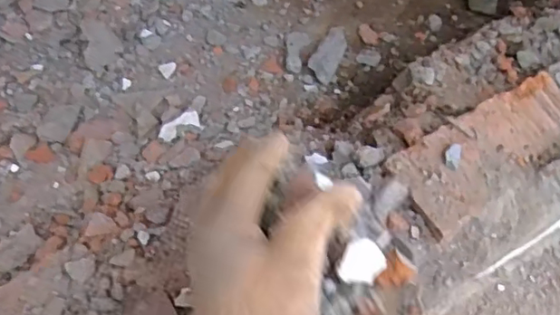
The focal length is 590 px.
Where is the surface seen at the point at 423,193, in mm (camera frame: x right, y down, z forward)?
(122, 30, 498)

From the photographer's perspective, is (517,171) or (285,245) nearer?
(285,245)

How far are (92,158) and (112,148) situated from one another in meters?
0.024

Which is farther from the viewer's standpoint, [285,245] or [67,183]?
[67,183]

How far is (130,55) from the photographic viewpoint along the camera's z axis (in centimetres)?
72.5

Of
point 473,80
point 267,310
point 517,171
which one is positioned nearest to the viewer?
point 267,310

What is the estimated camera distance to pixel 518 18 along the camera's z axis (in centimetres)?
62.6

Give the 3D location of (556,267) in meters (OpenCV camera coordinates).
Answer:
(0.270, 0.107, 0.571)

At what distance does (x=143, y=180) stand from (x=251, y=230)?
0.309m

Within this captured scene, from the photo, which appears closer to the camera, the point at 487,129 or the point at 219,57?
the point at 487,129

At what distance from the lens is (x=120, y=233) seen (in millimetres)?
533

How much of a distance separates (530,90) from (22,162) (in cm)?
53.4

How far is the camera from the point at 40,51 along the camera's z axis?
0.728 meters

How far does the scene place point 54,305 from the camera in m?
0.501

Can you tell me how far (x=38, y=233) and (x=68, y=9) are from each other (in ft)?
1.022

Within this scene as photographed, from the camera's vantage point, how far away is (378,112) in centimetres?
56.8

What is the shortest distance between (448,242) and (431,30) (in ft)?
1.121

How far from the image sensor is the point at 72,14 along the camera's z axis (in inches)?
29.28

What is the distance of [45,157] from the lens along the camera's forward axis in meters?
0.654

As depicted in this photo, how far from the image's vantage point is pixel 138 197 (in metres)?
0.608

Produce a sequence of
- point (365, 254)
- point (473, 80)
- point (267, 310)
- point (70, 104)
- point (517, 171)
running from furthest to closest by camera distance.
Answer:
point (70, 104) → point (473, 80) → point (517, 171) → point (365, 254) → point (267, 310)

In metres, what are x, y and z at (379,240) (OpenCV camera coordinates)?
(0.063, 0.053, 0.374)

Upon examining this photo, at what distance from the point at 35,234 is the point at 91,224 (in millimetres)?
81
